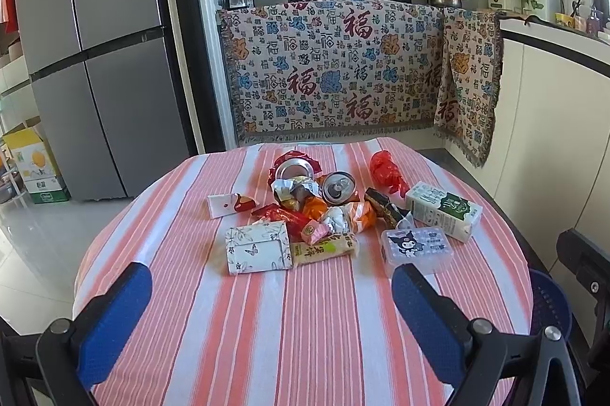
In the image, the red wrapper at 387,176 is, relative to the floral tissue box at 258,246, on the right.
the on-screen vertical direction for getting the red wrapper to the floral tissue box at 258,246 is down
